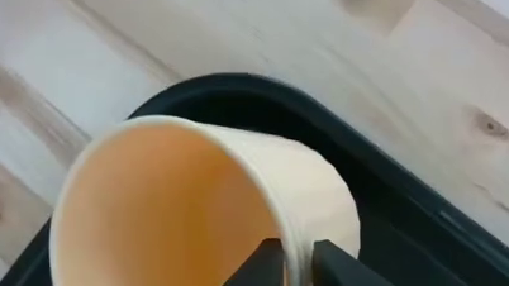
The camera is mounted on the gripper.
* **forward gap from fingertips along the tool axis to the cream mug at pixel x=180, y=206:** 4.9 cm
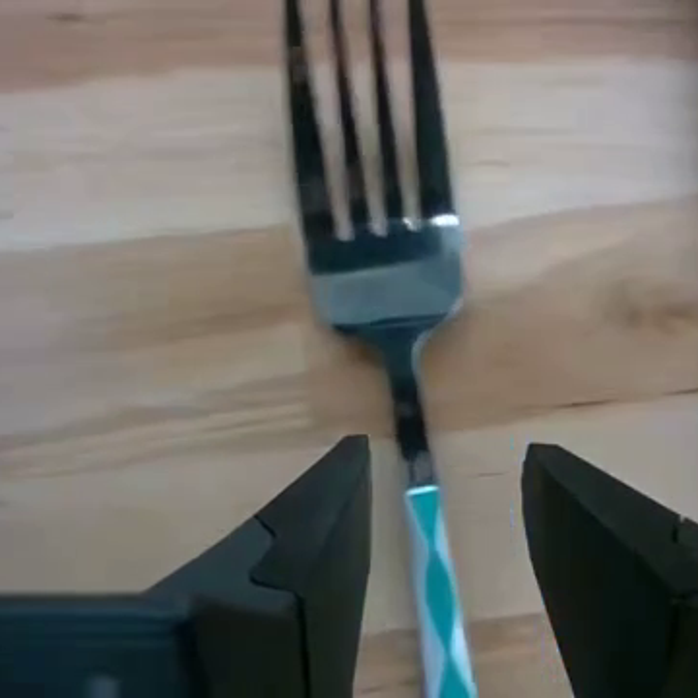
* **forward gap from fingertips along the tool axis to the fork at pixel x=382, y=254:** 1.9 cm
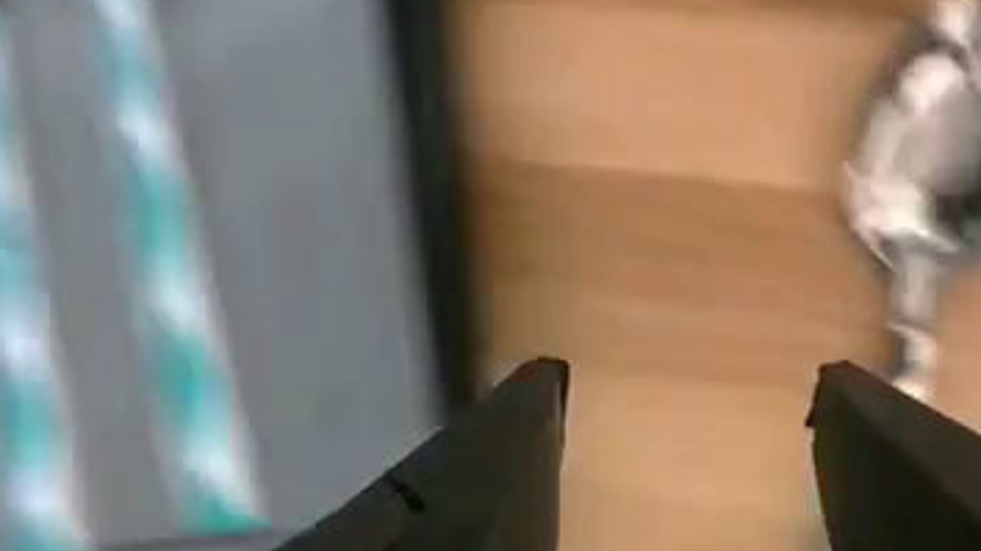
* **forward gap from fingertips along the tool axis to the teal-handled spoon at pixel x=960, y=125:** 7.6 cm
